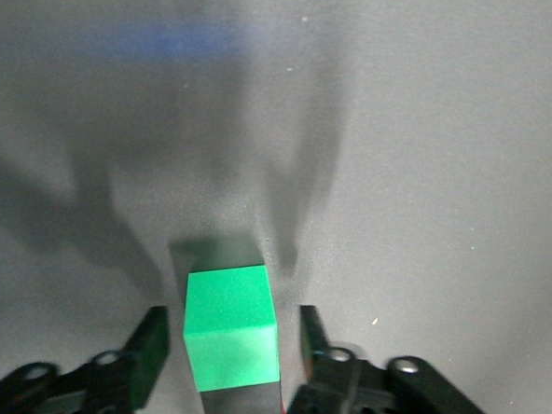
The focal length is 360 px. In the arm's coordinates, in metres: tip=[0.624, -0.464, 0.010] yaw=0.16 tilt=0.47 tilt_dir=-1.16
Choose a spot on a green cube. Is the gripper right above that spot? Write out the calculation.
Green cube: at (229, 331)
Going straight down, the gripper lands at: (233, 339)
Offset right in the image ≈ -0.001 m
Offset up in the image ≈ 0.029 m
Image right, in the arm's axes = (cos(yaw), sin(yaw)) = (cos(0.16), sin(0.16)) = (0.987, 0.159)
Image up, in the arm's axes = (-sin(yaw), cos(yaw)) = (-0.159, 0.987)
Move = offset right · image right + offset up · image up = -0.001 · (0.987, 0.159) + 0.029 · (-0.159, 0.987) = (-0.006, 0.028) m
New position = tip + move = (0.624, -0.464) + (-0.006, 0.028) = (0.618, -0.436) m
Length of the move = √((-0.006)² + 0.028²) = 0.029 m
Lined up (within 0.02 m)? 0.029 ≥ 0.02, so no
